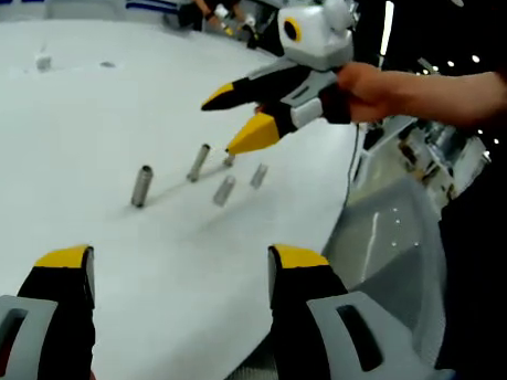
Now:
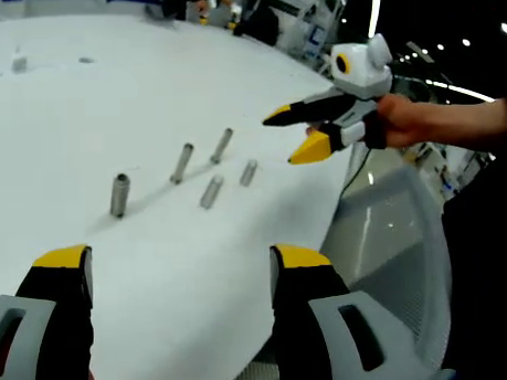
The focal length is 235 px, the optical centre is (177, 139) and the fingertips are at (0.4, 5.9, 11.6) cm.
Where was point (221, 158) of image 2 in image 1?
[234, 161]
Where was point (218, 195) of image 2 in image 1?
[230, 194]
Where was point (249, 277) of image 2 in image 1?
[252, 276]
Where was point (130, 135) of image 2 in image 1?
[150, 134]
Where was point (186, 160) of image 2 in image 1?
[202, 160]
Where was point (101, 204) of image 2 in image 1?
[122, 195]
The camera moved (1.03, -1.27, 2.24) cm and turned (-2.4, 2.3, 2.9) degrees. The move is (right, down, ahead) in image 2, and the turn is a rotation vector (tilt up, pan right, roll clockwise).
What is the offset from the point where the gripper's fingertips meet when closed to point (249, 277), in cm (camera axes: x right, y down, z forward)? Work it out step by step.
Match in image 1: (252, 276)
Lens distortion: too large to triangulate
Depth by eye ≈ 20.8 cm
Right of the camera ≈ 7.5 cm
Down from the camera ≈ 14.6 cm
From the fingertips = (right, down, depth) - fingertips = (7.5, 14.6, 20.8) - (0.4, 5.9, 11.6) = (7.1, 8.7, 9.2) cm
Would the fingertips close on that exact spot? no
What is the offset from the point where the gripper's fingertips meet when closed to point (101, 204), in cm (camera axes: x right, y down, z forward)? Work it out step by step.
Match in image 1: (122, 195)
Lens distortion: too large to triangulate
Depth by eye ≈ 23.6 cm
Right of the camera ≈ -8.2 cm
Down from the camera ≈ 7.0 cm
From the fingertips = (right, down, depth) - fingertips = (-8.2, 7.0, 23.6) - (0.4, 5.9, 11.6) = (-8.6, 1.1, 12.0) cm
Would the fingertips close on that exact spot? no
